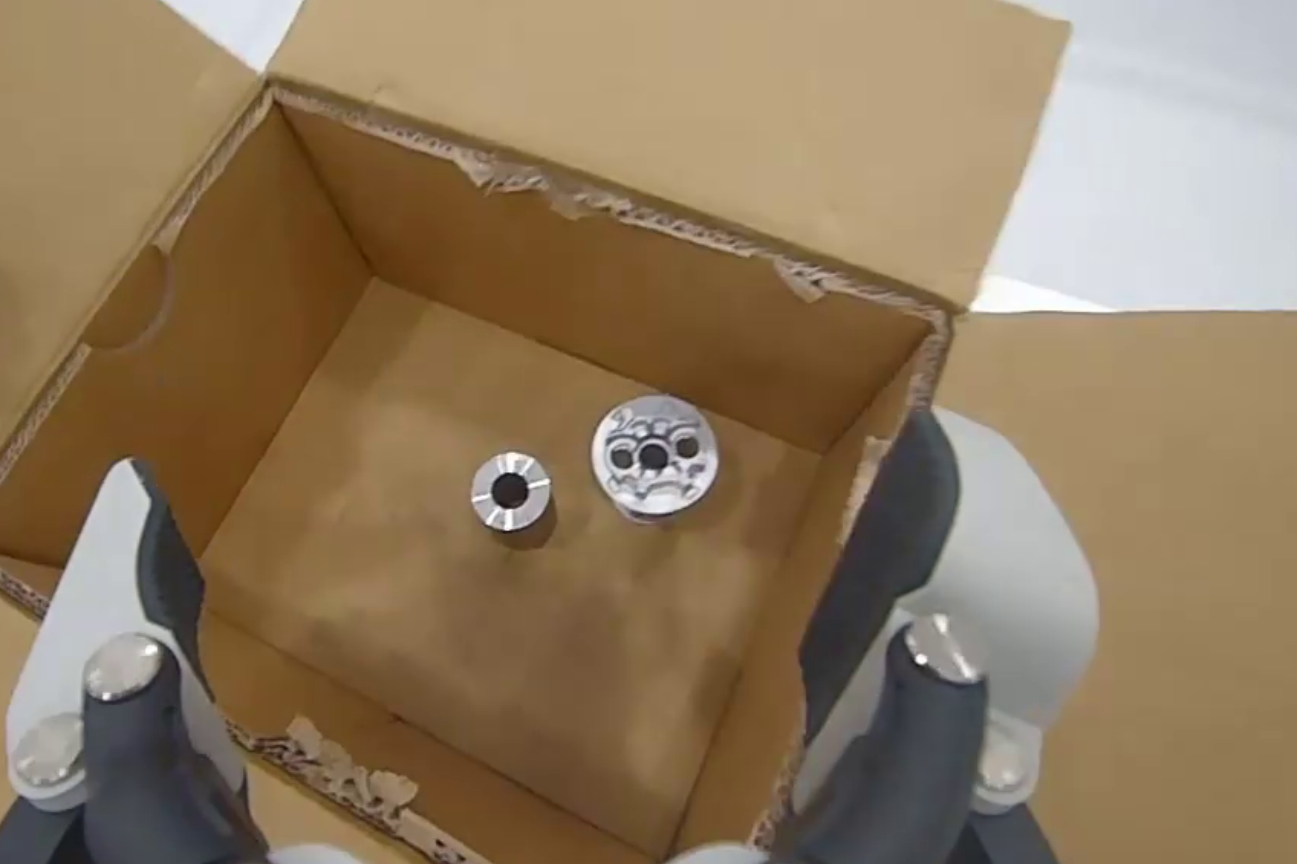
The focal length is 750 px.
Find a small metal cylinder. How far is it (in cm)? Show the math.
Location: (508, 490)
Opposite edges: (513, 451), (513, 546)
Size in pixels = 546 − 451 = 95 px
Real size ≈ 4.4 cm
Depth = focal length × real size ÷ size in pixels = 750 × 4.4 ÷ 95 = 34.7 cm
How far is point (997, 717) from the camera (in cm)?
7.8
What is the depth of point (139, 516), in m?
0.10
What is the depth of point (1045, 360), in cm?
23.3
